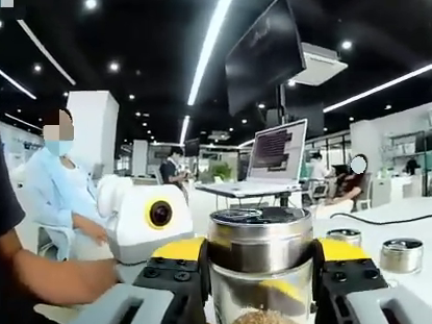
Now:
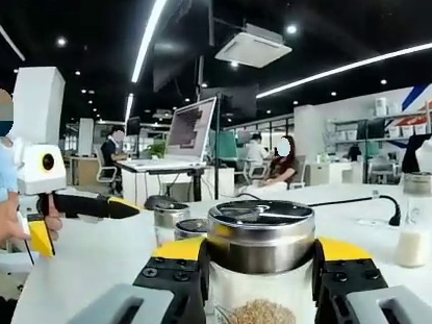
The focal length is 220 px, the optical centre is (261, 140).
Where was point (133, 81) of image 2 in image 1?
[190, 104]
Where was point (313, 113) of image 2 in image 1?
[370, 127]
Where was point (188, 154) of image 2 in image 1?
[280, 177]
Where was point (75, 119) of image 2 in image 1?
[128, 140]
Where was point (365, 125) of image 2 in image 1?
[423, 137]
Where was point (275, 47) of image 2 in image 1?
[331, 64]
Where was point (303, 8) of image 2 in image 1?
[353, 23]
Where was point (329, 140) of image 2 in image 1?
[386, 154]
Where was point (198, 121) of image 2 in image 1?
[288, 143]
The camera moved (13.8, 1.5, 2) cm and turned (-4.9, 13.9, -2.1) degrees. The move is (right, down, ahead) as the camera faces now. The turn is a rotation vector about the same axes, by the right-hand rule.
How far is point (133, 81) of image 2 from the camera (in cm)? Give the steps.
In image 1: (190, 104)
Lens distortion: too large to triangulate
Estimated depth ≈ 462.7 cm
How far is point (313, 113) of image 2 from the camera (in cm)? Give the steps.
In image 1: (370, 127)
Lens distortion: too large to triangulate
Estimated depth ≈ 568.7 cm
